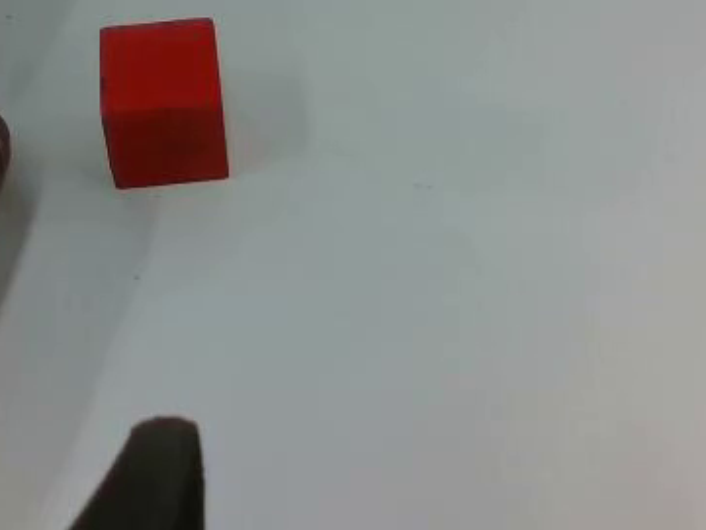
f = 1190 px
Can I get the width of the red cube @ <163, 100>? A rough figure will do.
5 cm

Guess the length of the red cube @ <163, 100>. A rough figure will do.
7 cm

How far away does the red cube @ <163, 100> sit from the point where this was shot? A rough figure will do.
46 cm

